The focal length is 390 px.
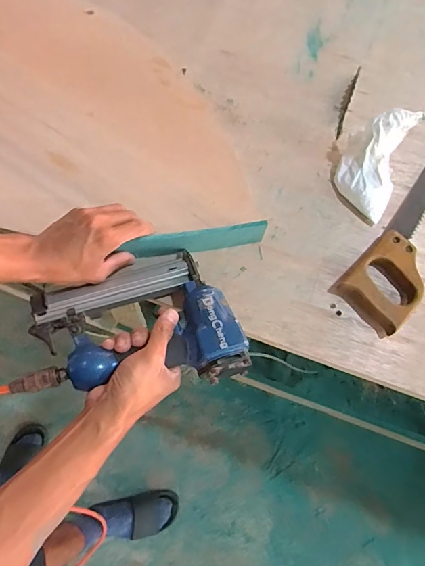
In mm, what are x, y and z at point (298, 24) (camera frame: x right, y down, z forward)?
(146, -446, 687)

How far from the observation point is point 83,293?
1.522 feet

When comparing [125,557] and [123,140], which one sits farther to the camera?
[125,557]

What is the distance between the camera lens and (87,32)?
0.643m

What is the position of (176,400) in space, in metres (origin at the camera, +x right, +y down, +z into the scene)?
(-0.114, 0.367, 1.210)

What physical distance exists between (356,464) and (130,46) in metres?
1.208

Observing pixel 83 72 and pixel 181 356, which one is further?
pixel 83 72

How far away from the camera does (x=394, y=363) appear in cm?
49.3

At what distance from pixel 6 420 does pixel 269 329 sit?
979 mm

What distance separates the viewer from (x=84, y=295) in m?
0.463

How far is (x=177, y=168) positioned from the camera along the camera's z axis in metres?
0.560

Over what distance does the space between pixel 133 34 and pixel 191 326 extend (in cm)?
51.8

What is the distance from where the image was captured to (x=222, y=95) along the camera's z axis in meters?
0.630

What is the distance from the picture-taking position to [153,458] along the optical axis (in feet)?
3.773

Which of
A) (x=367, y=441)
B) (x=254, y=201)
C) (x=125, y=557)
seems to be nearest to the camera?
(x=254, y=201)

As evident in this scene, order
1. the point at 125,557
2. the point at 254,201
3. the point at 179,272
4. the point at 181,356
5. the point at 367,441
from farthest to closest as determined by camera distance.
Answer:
the point at 367,441, the point at 125,557, the point at 254,201, the point at 179,272, the point at 181,356

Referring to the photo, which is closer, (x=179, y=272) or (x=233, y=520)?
(x=179, y=272)

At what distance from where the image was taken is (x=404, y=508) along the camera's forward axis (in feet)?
3.771

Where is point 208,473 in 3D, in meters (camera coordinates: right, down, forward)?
(-0.014, 0.571, 1.162)

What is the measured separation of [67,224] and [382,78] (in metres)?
0.560

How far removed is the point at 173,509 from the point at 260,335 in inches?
33.98

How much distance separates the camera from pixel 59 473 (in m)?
0.338

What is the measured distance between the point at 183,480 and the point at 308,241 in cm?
90.7
